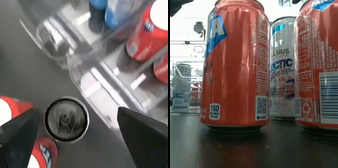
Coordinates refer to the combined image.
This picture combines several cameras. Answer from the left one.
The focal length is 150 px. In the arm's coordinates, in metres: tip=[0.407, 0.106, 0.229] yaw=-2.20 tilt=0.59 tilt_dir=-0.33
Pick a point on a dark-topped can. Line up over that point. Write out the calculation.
Dark-topped can: at (65, 118)
Where the gripper would land: (84, 112)
Error right in the picture ≈ -0.023 m
Error up in the picture ≈ -0.007 m
Picture right, in the arm's axes = (cos(yaw), sin(yaw)) = (cos(-2.20), sin(-2.20)) = (-0.589, -0.808)
Picture up, in the arm's axes = (-sin(yaw), cos(yaw)) = (0.808, -0.589)
Move = error right · picture right + error up · picture up = -0.023 · (-0.589, -0.808) + (-0.007) · (0.808, -0.589) = (0.008, 0.023) m
Goal = tip + move = (0.407, 0.106) + (0.008, 0.023) = (0.415, 0.129) m
Distance to move = √(0.008² + 0.023²) = 0.024 m
Lined up before moving (within 0.02 m)? 0.024 ≥ 0.02, so no
